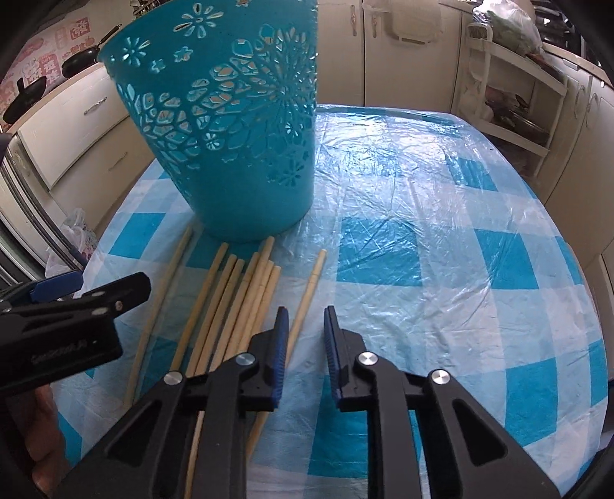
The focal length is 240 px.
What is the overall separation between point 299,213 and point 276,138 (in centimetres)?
6.6

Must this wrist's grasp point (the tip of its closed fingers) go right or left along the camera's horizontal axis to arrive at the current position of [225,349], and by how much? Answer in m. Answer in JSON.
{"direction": "left", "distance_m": 0.047}

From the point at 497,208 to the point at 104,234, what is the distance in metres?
0.411

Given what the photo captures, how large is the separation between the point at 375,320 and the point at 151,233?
0.201m

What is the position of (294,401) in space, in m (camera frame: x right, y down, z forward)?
(-0.006, 0.073, 0.103)

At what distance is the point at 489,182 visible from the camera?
0.185 meters

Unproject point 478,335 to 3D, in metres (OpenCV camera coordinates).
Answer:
(0.103, 0.047, 0.108)

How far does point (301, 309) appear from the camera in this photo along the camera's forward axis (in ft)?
0.439

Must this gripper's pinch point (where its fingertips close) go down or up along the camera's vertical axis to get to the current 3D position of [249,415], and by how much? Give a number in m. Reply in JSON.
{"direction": "down", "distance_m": 0.044}

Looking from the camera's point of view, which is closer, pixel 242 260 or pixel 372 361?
pixel 372 361

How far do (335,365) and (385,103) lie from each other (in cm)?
100.4

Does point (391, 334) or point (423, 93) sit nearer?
point (391, 334)

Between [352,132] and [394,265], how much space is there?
7.41 inches

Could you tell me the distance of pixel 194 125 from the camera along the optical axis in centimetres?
8.6

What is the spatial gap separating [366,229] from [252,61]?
129mm

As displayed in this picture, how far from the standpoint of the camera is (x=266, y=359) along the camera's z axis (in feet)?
0.264

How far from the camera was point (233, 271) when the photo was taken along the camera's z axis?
15.0 cm

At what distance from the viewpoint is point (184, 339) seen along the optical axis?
0.123 metres

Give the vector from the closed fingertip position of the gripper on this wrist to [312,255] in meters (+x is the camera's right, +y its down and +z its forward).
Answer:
(0.003, -0.038, 0.026)

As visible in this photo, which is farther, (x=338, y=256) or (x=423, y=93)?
(x=423, y=93)

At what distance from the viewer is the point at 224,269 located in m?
0.152

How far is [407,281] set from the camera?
137mm

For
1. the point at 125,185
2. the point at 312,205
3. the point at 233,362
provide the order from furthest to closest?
the point at 125,185 → the point at 312,205 → the point at 233,362

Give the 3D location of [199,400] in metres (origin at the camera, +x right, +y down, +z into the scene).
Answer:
(-0.036, 0.047, 0.062)

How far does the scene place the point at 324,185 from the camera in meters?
0.197

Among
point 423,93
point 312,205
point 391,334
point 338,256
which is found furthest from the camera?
point 423,93

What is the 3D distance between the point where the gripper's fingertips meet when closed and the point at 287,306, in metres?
0.016
